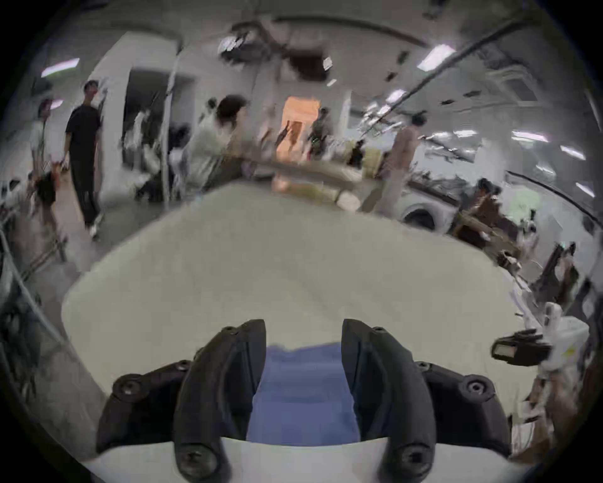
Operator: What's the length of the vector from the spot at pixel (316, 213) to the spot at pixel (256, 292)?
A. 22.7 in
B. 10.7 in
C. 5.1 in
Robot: A
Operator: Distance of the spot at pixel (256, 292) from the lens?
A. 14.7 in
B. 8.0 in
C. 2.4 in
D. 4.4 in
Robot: A
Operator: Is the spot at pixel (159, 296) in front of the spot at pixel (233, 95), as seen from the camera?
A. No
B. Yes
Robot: B
